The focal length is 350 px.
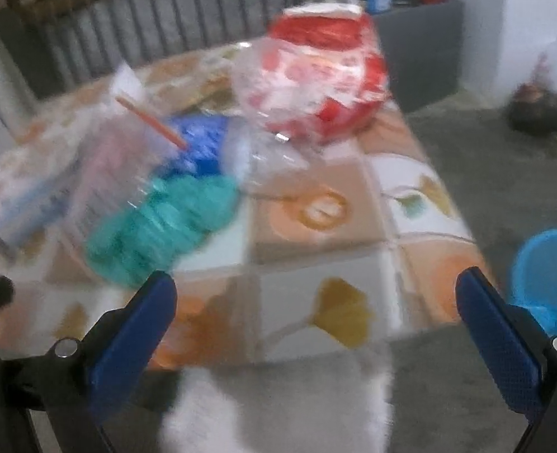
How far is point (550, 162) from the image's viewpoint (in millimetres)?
841

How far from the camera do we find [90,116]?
1.627ft

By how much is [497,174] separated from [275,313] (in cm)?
92.9

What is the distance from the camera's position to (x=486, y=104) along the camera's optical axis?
3.648 feet

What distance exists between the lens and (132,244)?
0.724ft

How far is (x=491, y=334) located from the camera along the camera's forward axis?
0.260 feet

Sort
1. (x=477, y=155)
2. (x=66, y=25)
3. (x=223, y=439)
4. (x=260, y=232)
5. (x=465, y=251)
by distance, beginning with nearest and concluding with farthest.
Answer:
(x=223, y=439), (x=465, y=251), (x=260, y=232), (x=477, y=155), (x=66, y=25)

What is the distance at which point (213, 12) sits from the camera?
2.008m

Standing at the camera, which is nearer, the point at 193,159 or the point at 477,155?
the point at 193,159

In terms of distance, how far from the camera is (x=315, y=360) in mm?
190

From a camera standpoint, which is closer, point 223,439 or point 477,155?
point 223,439

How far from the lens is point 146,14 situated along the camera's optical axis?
1905 millimetres

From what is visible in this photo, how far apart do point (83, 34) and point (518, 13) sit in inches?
101.56

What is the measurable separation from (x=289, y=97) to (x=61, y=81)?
2.638m

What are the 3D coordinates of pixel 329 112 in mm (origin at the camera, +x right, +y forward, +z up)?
(45, 293, 102)

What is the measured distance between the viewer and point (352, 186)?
0.279 m

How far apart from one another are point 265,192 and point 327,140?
77 mm

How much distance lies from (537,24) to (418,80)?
572 millimetres

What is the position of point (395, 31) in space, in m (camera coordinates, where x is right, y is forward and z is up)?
(0.341, 0.850, 0.574)

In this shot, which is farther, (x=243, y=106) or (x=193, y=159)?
(x=243, y=106)

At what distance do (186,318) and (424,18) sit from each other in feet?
3.573

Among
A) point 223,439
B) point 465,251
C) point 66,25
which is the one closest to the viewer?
point 223,439

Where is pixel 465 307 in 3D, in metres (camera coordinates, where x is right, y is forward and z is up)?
(0.060, 0.098, -0.028)
